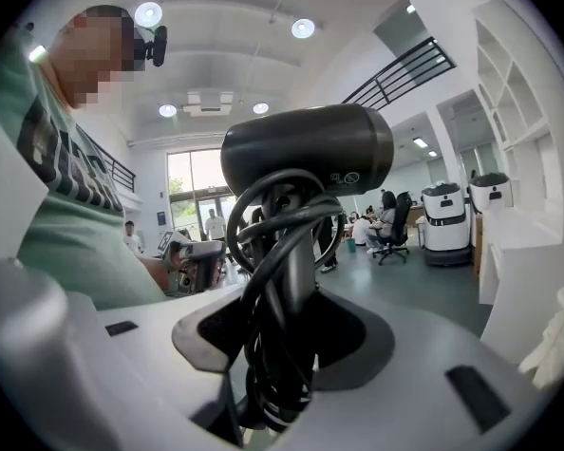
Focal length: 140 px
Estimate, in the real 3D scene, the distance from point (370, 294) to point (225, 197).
About 569.6 centimeters

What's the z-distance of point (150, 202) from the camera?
About 415.3 centimeters

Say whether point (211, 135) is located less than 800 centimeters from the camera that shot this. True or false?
True

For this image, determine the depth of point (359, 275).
About 207.7 centimeters

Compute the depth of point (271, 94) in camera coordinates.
About 437.1 centimeters

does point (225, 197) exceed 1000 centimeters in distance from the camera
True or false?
False

